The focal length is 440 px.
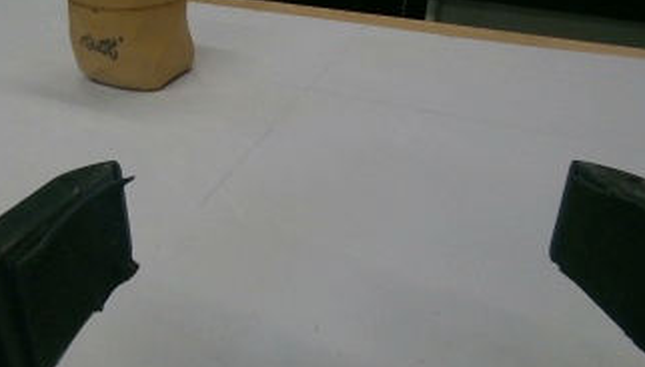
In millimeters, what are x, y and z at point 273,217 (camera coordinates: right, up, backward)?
(-23, -16, -203)

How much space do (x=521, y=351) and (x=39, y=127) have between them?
28.2cm

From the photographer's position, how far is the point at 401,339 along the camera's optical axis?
0.158m

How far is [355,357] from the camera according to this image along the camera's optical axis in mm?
151

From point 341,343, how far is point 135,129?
18.3 centimetres

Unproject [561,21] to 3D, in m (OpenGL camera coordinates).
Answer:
(0.819, 0.557, -1.494)

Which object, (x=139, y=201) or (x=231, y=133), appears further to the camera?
(x=231, y=133)

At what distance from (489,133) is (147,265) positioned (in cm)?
20.6

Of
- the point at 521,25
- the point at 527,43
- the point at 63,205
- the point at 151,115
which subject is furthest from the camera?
the point at 521,25

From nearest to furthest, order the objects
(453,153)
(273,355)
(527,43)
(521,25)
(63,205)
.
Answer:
1. (63,205)
2. (273,355)
3. (453,153)
4. (527,43)
5. (521,25)

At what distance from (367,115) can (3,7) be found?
43.4cm

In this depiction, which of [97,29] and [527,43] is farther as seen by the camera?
[527,43]

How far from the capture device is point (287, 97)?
0.297m

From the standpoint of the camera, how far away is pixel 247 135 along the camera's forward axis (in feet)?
0.846

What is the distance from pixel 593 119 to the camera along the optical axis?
11.15 inches

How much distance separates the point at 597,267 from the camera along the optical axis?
83mm

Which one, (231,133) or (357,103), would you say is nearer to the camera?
(231,133)

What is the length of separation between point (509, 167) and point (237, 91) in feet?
0.597

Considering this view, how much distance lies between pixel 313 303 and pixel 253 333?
0.025 m

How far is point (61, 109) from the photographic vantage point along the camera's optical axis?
278 millimetres

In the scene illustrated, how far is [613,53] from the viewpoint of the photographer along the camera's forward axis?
0.418 m

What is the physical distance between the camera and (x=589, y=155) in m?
0.251

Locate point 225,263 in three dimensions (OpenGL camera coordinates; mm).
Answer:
(-41, -33, -181)
